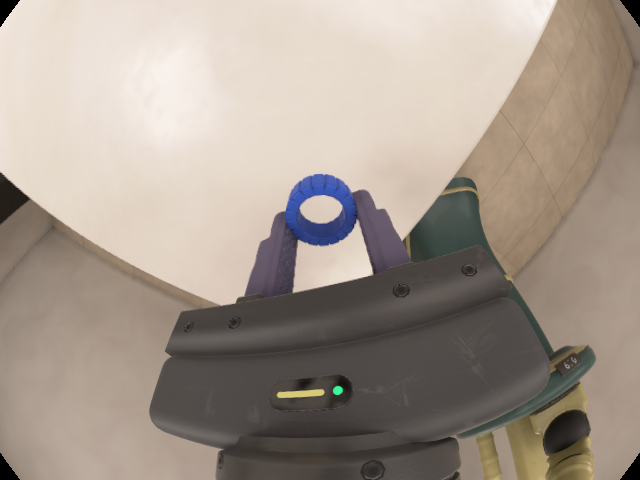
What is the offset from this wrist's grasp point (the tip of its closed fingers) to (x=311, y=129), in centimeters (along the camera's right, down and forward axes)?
(-1.1, -9.2, 5.9)

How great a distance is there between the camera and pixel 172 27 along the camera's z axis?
0.13m

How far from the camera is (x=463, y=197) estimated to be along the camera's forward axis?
75.6 cm

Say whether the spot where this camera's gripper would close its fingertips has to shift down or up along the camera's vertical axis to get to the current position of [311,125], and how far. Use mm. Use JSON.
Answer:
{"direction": "up", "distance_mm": 95}

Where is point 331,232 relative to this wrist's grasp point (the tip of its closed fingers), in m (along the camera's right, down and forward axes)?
(0.005, 0.013, -0.008)

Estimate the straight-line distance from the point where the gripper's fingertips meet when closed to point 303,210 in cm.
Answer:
11.6

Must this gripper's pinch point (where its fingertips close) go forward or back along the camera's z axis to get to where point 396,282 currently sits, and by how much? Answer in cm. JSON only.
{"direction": "back", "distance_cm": 9.1}

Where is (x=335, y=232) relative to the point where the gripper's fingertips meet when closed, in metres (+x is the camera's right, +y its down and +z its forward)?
(0.007, 0.013, -0.011)

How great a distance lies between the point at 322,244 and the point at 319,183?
40 millimetres

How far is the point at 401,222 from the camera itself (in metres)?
0.28

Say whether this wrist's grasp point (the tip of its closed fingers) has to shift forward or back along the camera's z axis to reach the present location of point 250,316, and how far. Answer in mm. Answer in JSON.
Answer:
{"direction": "back", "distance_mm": 85}

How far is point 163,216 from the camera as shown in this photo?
0.26m

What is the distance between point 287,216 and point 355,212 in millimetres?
39

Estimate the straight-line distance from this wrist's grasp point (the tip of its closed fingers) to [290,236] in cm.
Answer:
3.0

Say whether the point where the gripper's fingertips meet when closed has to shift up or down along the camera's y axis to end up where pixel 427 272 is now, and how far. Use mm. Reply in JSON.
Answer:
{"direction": "down", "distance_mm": 27}

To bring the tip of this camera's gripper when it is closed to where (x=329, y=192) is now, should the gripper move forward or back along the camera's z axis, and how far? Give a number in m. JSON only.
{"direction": "back", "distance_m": 0.028}

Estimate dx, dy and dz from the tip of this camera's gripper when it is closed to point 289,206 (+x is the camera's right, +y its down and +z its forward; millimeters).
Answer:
(-20, -1, -23)

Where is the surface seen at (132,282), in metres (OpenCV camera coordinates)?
(-1.443, 0.327, 1.352)

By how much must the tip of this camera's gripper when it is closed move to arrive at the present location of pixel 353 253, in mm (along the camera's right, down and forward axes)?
(42, 35, 151)

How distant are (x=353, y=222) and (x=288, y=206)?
39 mm
